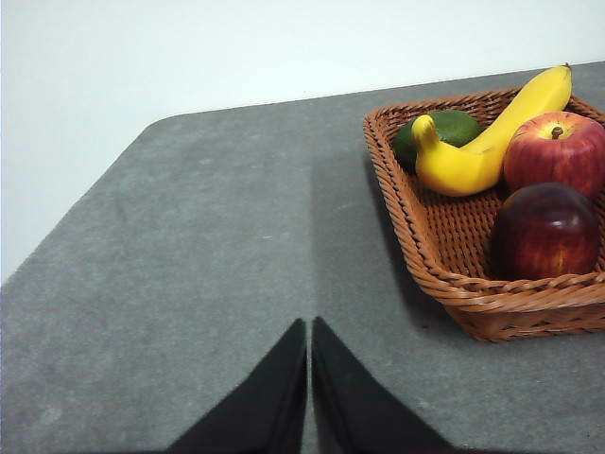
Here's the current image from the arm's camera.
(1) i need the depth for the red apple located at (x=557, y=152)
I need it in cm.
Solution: 29.4 cm.
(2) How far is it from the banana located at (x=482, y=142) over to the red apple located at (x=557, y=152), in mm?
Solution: 75 mm.
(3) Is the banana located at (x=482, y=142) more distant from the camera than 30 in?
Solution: No.
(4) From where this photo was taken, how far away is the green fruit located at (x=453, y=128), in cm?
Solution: 38.4 cm.
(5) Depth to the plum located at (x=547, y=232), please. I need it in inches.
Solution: 9.3 in.
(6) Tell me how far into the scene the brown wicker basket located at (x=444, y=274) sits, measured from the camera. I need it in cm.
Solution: 21.5 cm.
